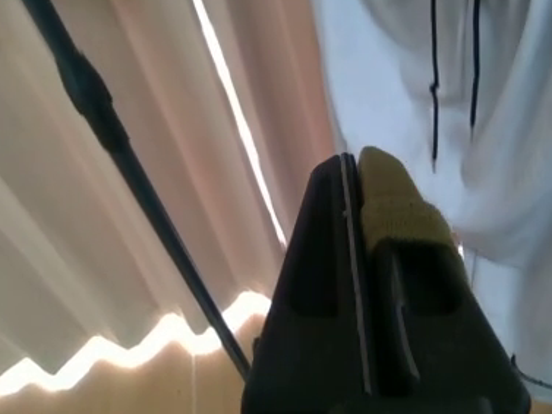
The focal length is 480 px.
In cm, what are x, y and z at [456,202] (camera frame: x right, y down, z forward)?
(20.2, -0.5, 51.7)

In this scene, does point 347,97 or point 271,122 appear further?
point 271,122

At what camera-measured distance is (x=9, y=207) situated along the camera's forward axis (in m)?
0.843

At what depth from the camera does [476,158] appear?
45.7 cm

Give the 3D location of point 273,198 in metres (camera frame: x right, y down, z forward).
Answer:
(-0.003, -0.017, 0.913)

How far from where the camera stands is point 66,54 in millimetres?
344

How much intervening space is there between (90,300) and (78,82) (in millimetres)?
784

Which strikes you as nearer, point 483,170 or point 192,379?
point 483,170

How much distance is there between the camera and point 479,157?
0.449 meters

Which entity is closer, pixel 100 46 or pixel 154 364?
pixel 100 46

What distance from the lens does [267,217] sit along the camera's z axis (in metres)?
0.947

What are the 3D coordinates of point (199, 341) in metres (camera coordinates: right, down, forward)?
(-0.178, 0.321, 1.165)

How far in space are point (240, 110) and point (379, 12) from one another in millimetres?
323

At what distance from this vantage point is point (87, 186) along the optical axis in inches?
33.50

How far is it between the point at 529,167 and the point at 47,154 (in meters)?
0.703

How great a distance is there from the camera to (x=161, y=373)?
44.55 inches

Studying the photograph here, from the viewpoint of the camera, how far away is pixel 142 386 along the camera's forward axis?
1122 millimetres

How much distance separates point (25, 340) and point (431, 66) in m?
1.035

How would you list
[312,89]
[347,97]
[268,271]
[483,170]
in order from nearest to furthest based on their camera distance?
1. [483,170]
2. [347,97]
3. [312,89]
4. [268,271]

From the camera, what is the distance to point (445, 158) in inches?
20.27

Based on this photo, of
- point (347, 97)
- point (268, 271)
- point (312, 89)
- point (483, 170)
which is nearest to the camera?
point (483, 170)

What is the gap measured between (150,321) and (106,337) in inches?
4.17

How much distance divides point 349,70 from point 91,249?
0.627m
